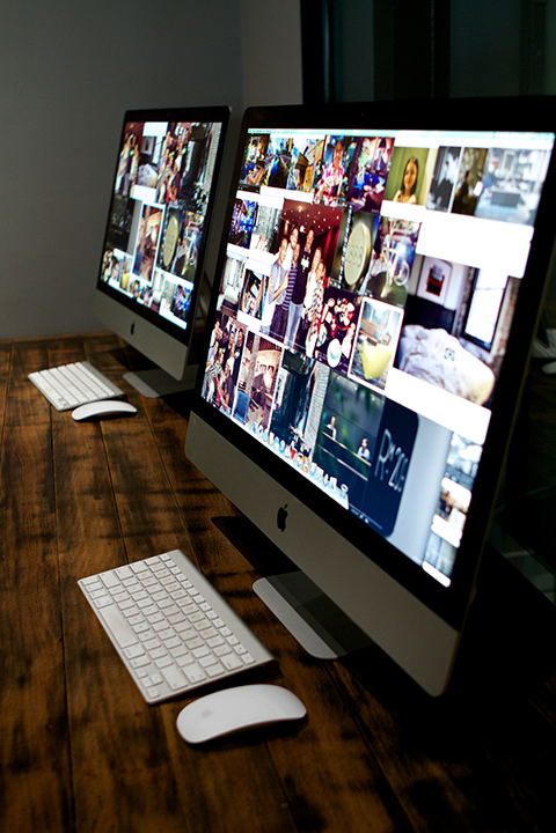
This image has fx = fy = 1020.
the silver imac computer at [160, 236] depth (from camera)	161.9 cm
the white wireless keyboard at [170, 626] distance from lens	101.3 cm
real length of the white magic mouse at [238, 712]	11.2 cm
